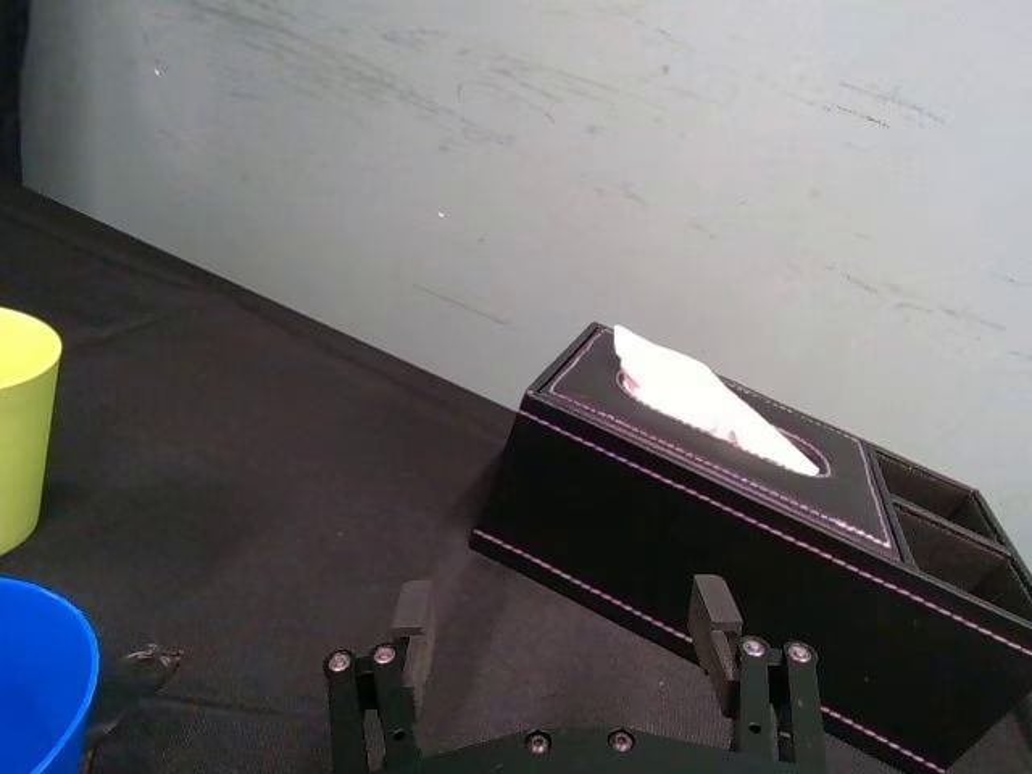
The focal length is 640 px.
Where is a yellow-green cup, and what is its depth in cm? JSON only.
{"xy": [29, 345], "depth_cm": 23.5}
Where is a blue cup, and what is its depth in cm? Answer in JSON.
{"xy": [49, 640], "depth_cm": 15.1}
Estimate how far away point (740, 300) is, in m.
0.624
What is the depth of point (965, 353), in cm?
57.5
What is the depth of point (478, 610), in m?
0.292
